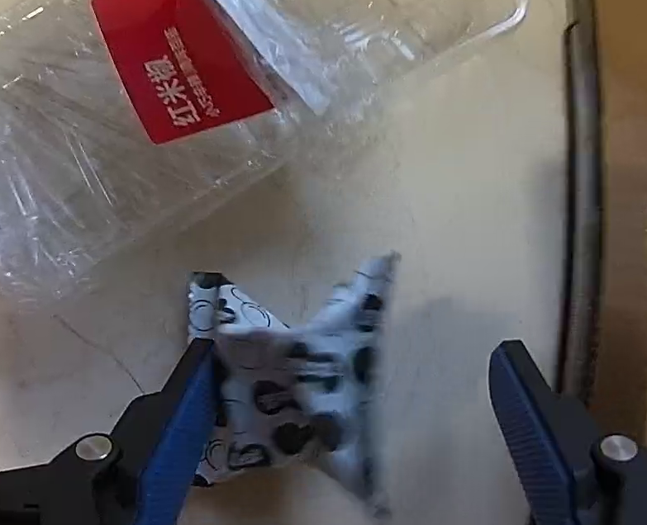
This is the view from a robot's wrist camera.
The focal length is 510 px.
farther from camera: the surface at (416,346) or the surface at (573,496)? Answer in a sentence.
That would be the surface at (416,346).
Does the surface at (509,294) appear closer to the camera than the surface at (40,358) in this picture? Return a boolean.
False
Under 7 cm from the camera, the surface at (341,237)? Return a boolean.
False
Are the camera and the surface at (284,496) more than 20 cm apart? Return a boolean.
False
Estimate how far from the lens the surface at (337,245) is. Tell me briefly.
15.8 cm or so.
